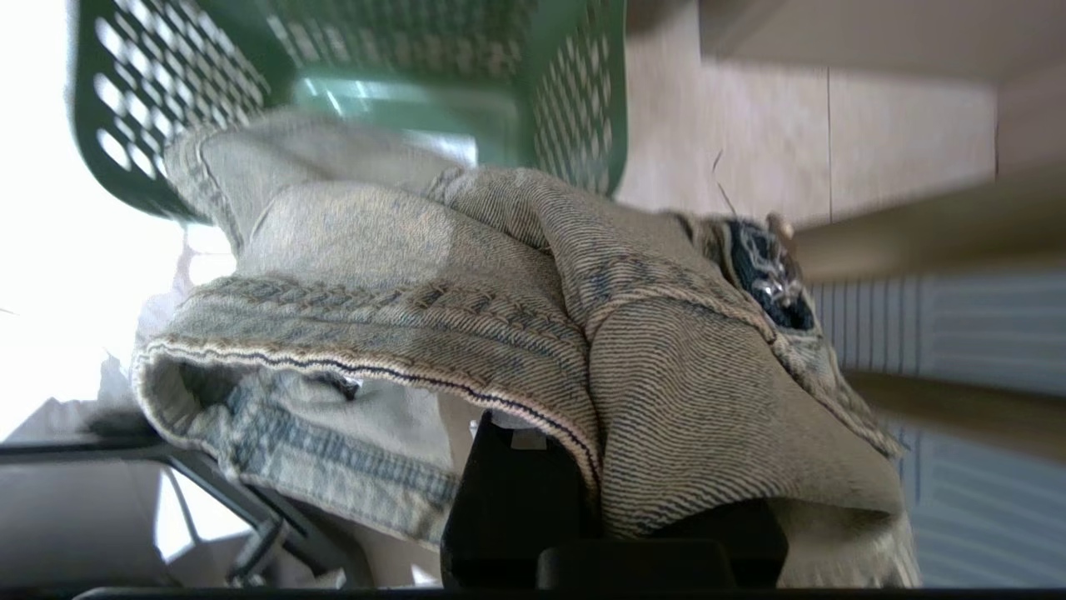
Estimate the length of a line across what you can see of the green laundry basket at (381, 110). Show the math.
True size ≈ 37.1 cm
Endpoints: (73, 110), (625, 110)
Apparent size = 625 - 73 = 552 px
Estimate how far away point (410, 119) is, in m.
0.661
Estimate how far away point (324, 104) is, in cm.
64.2
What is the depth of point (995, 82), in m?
0.790
